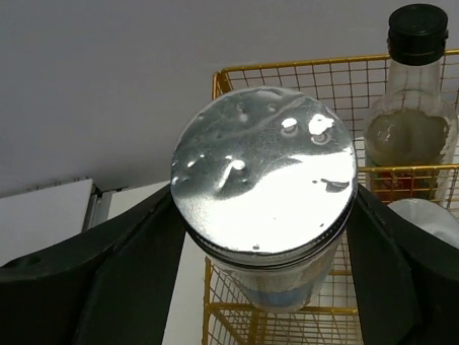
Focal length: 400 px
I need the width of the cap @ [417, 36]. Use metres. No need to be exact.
0.03 m

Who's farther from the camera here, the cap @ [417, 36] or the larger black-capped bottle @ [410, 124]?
the larger black-capped bottle

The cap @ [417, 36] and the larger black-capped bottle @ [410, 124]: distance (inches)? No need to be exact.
3 in

